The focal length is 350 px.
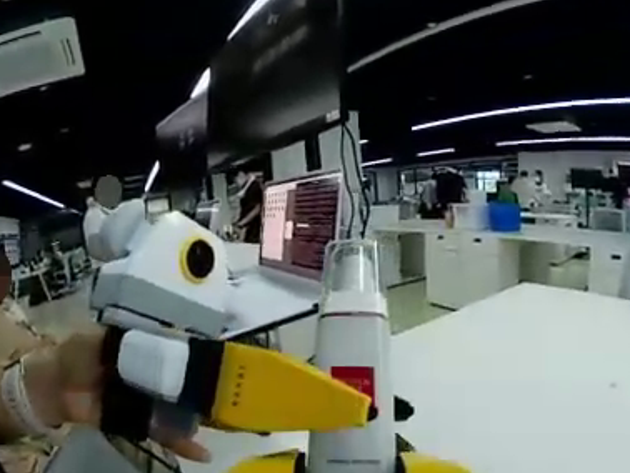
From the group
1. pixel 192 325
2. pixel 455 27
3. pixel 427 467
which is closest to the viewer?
pixel 427 467

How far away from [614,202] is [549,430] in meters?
4.486

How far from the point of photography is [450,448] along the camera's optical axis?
0.346 metres

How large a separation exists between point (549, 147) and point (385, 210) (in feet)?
10.013

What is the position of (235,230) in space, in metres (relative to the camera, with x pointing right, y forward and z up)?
(-0.850, 3.717, 0.079)

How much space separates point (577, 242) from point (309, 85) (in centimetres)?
225.2

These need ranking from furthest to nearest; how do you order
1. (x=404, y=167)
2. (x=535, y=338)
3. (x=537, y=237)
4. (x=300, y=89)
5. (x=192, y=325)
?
(x=404, y=167) → (x=537, y=237) → (x=535, y=338) → (x=300, y=89) → (x=192, y=325)

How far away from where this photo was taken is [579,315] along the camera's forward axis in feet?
2.259

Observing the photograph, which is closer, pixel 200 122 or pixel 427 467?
pixel 427 467

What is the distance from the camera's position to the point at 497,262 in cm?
238.5

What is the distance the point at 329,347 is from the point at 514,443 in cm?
37.7

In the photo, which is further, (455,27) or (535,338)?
(455,27)

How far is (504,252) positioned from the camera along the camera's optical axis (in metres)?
2.422

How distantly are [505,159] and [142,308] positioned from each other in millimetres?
5638

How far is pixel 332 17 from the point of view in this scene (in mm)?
466

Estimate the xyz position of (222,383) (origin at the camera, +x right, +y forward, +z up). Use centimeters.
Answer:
(-3.2, 10.7, -4.8)

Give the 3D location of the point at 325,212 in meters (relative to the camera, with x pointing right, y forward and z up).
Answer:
(0.020, 0.675, 0.047)

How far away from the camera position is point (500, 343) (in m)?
0.616

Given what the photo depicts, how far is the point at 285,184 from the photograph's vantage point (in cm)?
82.7

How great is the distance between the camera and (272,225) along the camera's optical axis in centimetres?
87.7

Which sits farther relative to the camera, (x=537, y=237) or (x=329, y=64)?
(x=537, y=237)

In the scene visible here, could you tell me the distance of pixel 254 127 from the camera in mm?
700

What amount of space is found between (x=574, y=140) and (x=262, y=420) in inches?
224.85
